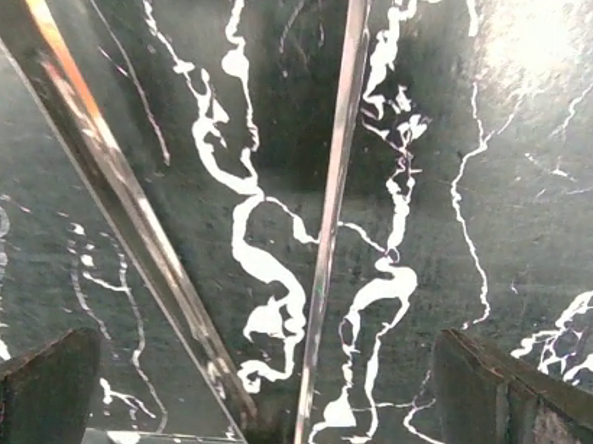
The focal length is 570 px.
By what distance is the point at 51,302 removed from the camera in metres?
0.220

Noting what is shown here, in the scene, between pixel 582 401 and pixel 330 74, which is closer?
pixel 582 401

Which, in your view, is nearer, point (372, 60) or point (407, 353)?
point (372, 60)

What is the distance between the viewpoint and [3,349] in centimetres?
23.7

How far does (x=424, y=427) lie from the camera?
0.800 ft

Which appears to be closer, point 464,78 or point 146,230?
point 464,78

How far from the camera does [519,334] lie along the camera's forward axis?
0.209 meters

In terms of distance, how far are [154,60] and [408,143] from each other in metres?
0.077

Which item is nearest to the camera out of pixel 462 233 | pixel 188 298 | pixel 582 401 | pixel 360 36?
pixel 582 401

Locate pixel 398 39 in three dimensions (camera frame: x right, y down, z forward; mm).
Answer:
(27, -48, 155)

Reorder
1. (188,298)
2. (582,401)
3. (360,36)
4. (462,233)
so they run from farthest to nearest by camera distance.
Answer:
(188,298) > (462,233) > (360,36) > (582,401)

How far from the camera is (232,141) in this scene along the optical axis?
0.176 metres

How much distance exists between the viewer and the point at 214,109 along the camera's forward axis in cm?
17.0

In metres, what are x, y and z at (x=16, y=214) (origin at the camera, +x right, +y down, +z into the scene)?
(-0.097, -0.002, 0.197)

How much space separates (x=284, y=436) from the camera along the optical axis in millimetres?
255

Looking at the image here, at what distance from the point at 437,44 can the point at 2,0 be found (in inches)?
4.62

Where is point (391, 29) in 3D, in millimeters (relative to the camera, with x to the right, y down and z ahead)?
(25, -50, 154)

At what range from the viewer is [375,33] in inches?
6.10

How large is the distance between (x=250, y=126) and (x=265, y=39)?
0.026m

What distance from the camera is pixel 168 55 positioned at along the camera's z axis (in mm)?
163

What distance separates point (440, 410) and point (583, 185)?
0.084 meters

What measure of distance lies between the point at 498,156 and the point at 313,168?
0.182ft

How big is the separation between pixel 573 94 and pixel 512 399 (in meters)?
0.098
